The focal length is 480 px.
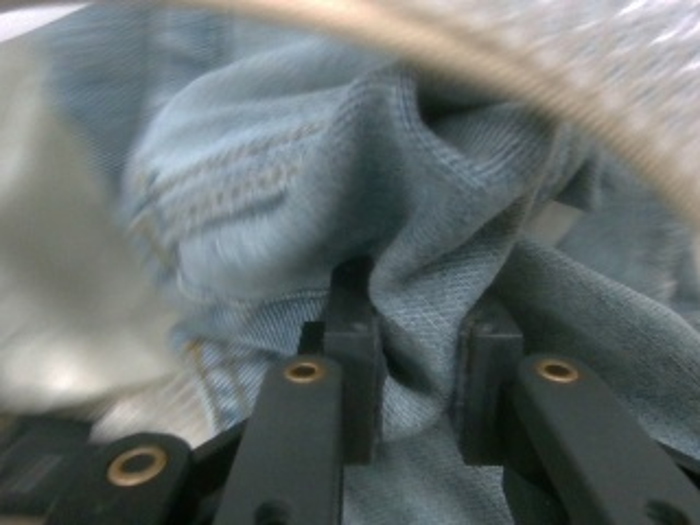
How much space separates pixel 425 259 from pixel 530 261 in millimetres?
25

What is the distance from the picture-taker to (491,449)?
0.076 metres

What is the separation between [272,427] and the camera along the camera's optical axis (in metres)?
0.059

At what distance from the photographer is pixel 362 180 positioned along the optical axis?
8.1 cm

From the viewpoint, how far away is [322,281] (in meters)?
0.106

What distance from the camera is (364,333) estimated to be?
75 millimetres

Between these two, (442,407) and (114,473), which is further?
(442,407)

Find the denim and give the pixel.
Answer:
(257,197)

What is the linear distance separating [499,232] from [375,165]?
2.4cm

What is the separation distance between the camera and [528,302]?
0.302 feet

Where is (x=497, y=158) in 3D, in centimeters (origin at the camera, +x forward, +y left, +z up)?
(7.2, -2.3, 1.6)

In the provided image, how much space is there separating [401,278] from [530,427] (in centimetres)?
3.1

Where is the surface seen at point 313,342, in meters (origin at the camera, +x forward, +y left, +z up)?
(0.084, 0.006, -0.014)

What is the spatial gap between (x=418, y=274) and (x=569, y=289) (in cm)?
3.0

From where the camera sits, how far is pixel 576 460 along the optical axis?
53 mm

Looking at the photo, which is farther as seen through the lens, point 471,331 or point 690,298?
point 690,298

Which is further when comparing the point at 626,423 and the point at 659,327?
the point at 659,327

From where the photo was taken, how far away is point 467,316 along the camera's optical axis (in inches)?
3.11
